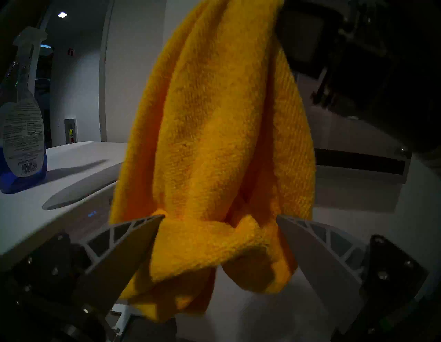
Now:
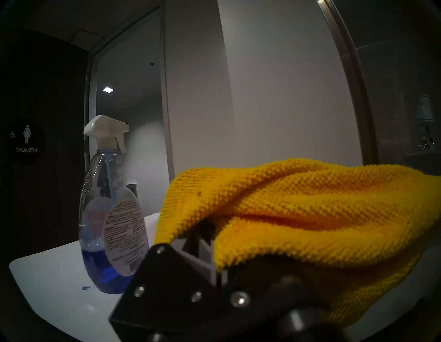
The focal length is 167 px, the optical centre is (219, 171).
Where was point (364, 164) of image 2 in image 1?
hidden
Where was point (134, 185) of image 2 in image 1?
[73, 120]
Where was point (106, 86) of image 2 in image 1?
[61, 11]
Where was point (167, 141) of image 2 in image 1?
[100, 64]
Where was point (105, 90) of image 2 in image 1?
[59, 15]
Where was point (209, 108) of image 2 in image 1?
[151, 33]
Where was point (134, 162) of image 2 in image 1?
[74, 94]
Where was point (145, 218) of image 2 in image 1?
[67, 145]
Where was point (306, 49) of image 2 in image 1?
out of view
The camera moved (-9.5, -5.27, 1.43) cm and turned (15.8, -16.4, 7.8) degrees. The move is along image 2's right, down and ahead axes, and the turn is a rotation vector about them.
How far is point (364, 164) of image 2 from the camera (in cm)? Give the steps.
Same point in image 1: hidden, so can't triangulate
Estimated depth ≈ 31.8 cm
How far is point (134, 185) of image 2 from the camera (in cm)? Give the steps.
Same point in image 1: (73, 120)
Lens distortion: too large to triangulate
Estimated depth ≈ 321.7 cm
